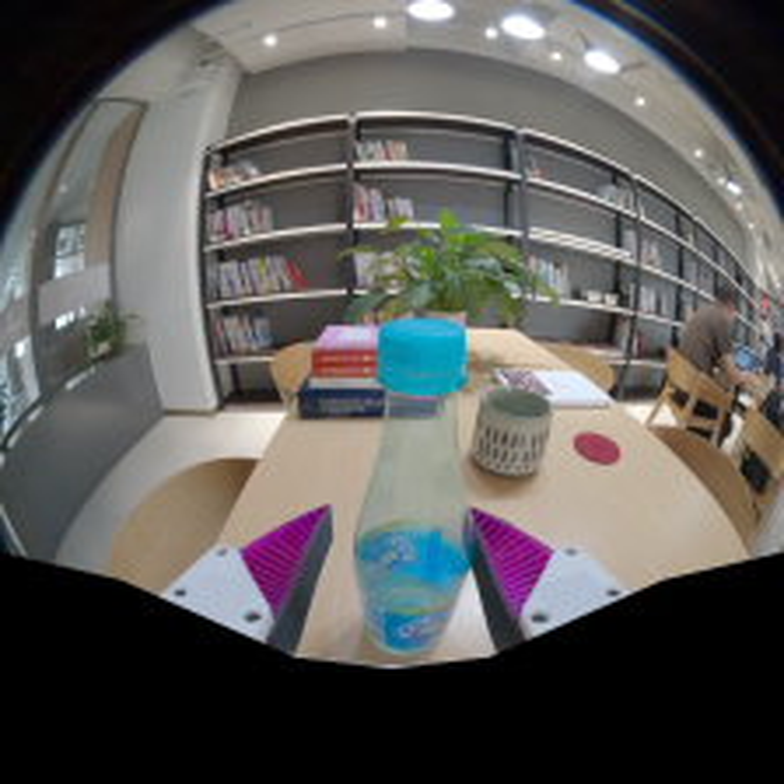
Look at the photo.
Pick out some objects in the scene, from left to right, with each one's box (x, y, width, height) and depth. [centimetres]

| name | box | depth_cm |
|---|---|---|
| wooden chair | [105, 458, 154, 137] | 37.1 |
| wooden chair | [270, 343, 45, 67] | 93.0 |
| thick book | [298, 378, 87, 42] | 49.8 |
| thick book | [315, 326, 63, 28] | 52.4 |
| patterned ceramic cup | [472, 388, 81, 88] | 32.4 |
| thick book | [494, 368, 115, 42] | 56.0 |
| wooden chair | [542, 343, 74, 49] | 92.9 |
| red round coaster | [574, 434, 46, 32] | 39.3 |

